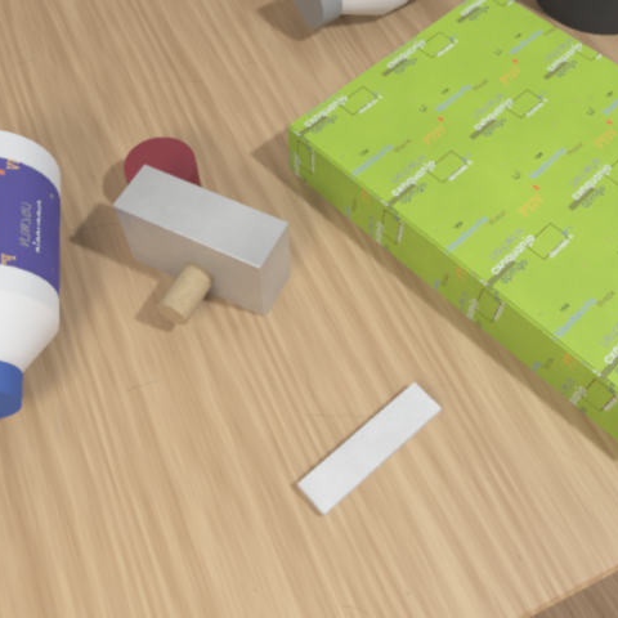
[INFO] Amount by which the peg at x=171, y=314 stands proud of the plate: 24mm
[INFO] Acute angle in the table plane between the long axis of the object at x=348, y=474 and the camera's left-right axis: 41°
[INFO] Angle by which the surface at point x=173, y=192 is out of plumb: 90°
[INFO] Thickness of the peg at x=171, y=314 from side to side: 15mm
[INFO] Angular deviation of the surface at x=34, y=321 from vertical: 16°
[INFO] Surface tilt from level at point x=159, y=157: 0°
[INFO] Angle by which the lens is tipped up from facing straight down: 29°
